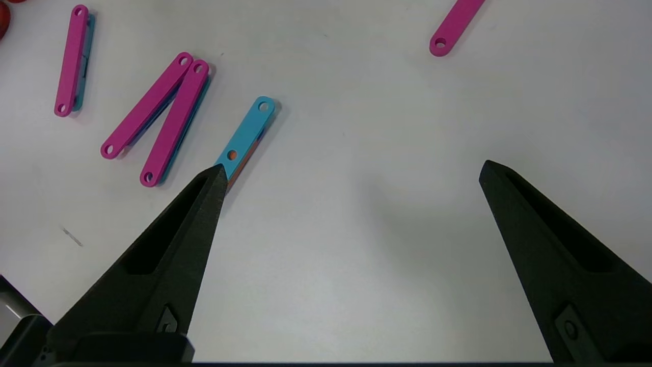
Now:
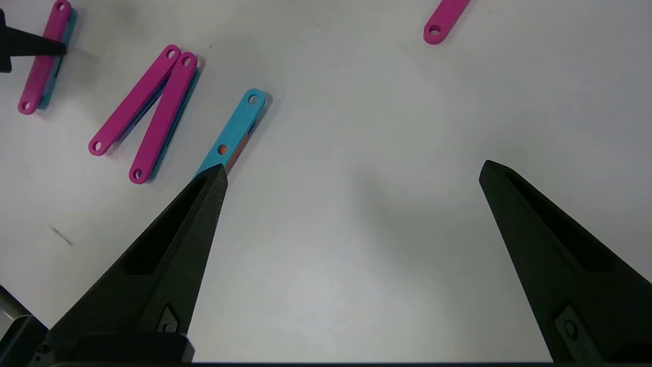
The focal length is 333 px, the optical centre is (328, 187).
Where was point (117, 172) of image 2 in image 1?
[128, 175]
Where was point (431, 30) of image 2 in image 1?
[436, 43]
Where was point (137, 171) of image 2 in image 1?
[148, 174]
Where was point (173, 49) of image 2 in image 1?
[185, 56]
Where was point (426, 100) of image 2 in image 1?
[431, 109]
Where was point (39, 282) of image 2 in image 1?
[48, 281]
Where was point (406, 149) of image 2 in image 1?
[411, 156]
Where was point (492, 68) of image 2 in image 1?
[495, 79]
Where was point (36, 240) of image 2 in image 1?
[47, 240]
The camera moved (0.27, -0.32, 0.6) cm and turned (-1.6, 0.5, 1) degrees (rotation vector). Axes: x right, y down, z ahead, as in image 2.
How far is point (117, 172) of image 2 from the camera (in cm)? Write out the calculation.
Same point in image 1: (128, 175)
Lens distortion: small
Without the rotation = (128, 175) rotated by (1.6, -0.5, -1) degrees = (124, 169)
Parallax in x = 124 − 117 = 7 px, too small to triangulate
Estimated depth ≈ 31.4 cm
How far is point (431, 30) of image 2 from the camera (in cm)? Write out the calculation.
Same point in image 1: (436, 43)
Lens distortion: small
Without the rotation = (436, 43) rotated by (1.6, -0.5, -1) degrees = (432, 30)
Parallax in x = 432 − 431 = 1 px, too small to triangulate
Estimated depth ≈ 26.7 cm
